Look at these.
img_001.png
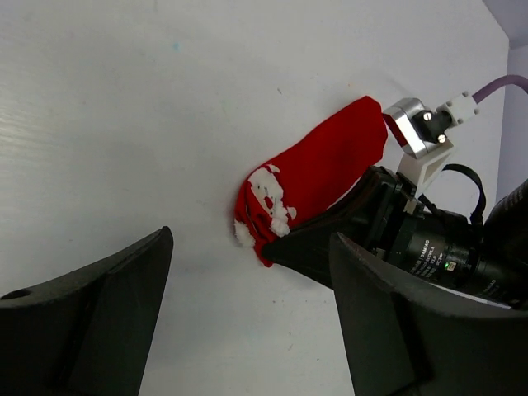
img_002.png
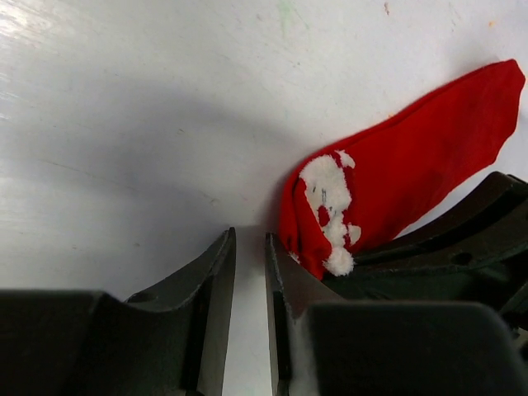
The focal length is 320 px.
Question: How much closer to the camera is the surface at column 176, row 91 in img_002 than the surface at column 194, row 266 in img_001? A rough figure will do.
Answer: 5 inches.

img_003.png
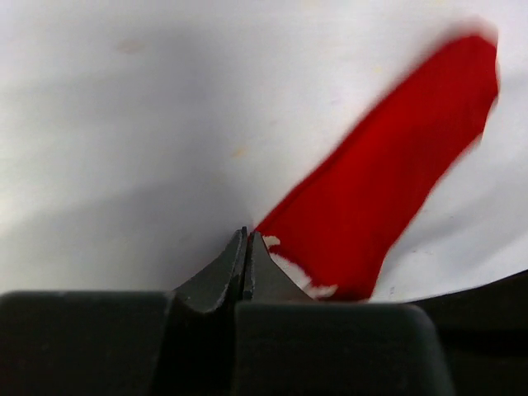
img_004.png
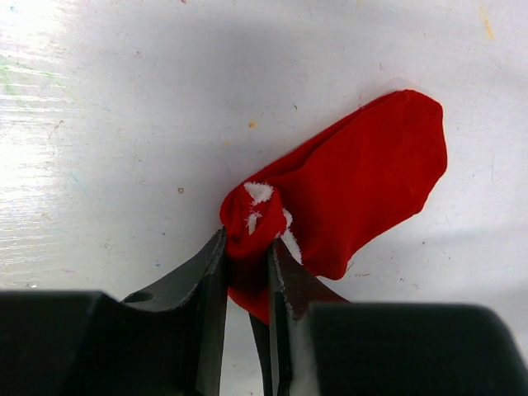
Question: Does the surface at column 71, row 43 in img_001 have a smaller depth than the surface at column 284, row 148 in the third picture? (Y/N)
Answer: N.

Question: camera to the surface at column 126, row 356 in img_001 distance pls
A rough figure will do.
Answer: 4 inches.

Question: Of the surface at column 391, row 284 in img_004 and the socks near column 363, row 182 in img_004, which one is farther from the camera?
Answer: The surface at column 391, row 284 in img_004.

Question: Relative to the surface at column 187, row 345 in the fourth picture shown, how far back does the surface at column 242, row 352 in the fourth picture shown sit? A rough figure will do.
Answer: 5 inches.

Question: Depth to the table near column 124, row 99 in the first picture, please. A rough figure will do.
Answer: 9 inches.

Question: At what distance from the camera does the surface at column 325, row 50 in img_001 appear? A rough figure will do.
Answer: 14 inches.

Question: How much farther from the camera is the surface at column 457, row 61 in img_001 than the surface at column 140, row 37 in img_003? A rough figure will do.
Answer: 17 inches.

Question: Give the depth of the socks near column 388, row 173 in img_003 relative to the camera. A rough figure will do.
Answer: 8 inches.

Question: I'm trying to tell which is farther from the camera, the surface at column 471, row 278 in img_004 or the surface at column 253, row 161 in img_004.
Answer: The surface at column 471, row 278 in img_004.

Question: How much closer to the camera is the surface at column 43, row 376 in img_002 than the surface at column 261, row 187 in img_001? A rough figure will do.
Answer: 10 inches.

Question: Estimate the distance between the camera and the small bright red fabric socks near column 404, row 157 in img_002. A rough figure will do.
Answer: 8 inches.

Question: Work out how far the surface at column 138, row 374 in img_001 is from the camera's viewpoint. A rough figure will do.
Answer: 4 inches.

